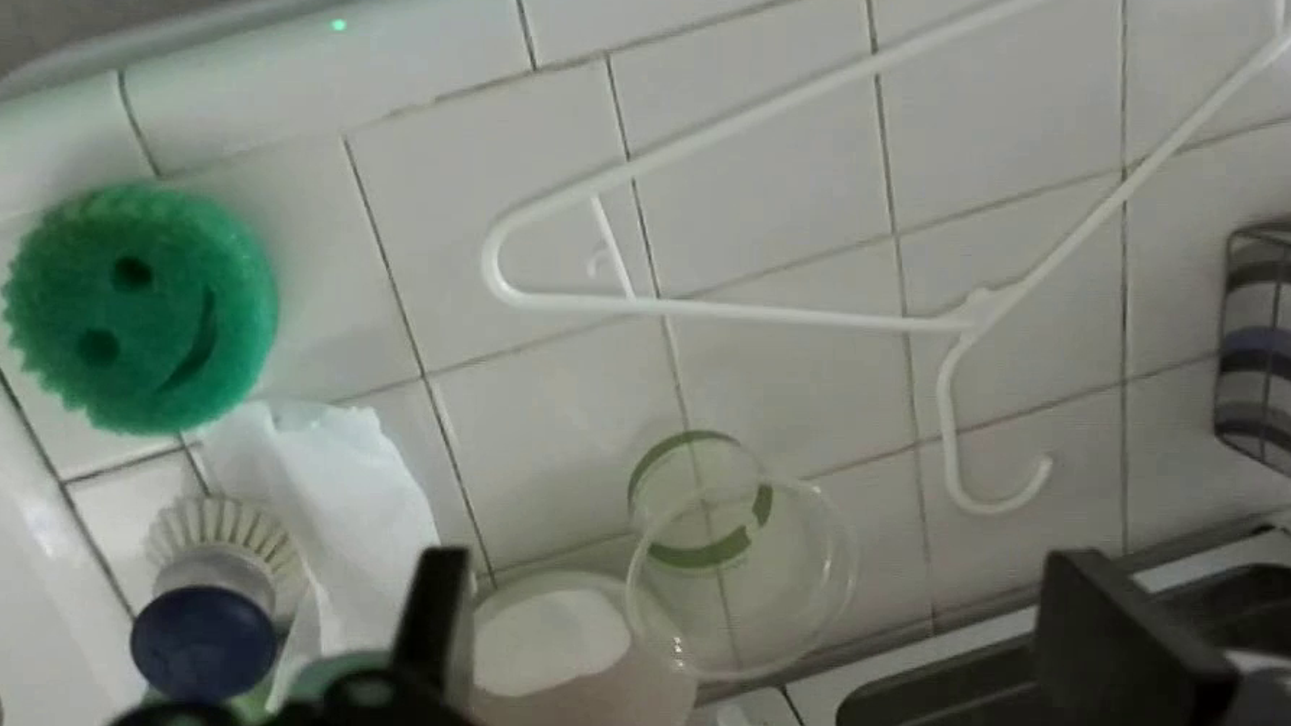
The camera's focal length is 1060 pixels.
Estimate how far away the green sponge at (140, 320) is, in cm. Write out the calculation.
Actual span ≈ 10.1 cm
Endpoints: (140, 181), (140, 436)
Apparent span = 436 − 181 = 255 px
Distance from the camera = focal length × actual span / apparent span = 1060 × 10.1 / 255 = 42.0 cm
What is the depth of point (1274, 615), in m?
0.511
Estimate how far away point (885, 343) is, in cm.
50.8
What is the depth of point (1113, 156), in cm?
48.5
